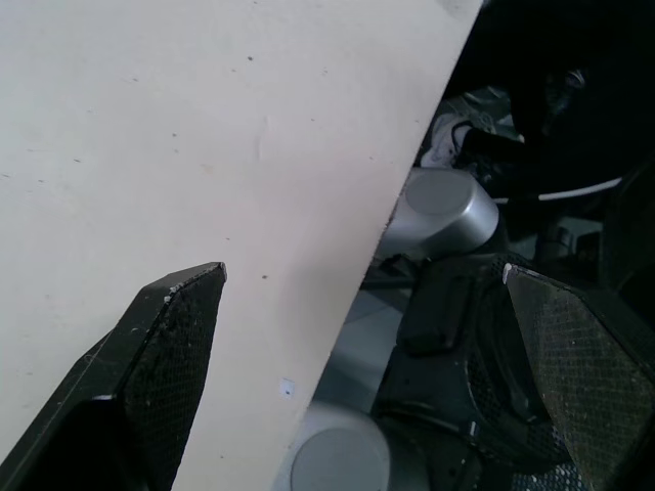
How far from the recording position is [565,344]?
76 mm

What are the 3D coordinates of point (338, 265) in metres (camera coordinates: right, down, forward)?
(0.004, 0.006, 0.139)

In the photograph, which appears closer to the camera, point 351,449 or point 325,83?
point 325,83

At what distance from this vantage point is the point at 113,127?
0.119m

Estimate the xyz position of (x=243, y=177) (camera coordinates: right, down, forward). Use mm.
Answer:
(-28, -23, 134)

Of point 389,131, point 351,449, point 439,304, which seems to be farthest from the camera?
point 439,304

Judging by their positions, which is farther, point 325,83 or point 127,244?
point 325,83

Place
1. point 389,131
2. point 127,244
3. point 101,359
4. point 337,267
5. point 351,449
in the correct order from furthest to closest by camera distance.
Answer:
point 351,449 → point 389,131 → point 337,267 → point 127,244 → point 101,359

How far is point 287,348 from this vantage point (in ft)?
0.396

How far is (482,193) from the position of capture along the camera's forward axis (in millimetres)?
392

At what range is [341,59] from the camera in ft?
0.573

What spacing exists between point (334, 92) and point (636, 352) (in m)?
0.139

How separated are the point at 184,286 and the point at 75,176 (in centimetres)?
6.1

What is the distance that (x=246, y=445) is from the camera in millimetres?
104

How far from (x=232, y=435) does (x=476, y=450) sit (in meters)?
0.232

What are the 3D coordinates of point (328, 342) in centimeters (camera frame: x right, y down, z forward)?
(0.0, 3.0, 12.8)

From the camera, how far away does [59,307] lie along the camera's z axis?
3.87 inches

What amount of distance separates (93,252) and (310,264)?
6.3 centimetres

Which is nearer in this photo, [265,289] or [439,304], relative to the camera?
[265,289]

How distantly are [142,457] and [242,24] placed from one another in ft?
0.500

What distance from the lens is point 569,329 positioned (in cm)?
7.5

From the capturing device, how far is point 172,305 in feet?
0.231

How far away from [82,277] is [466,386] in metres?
0.254
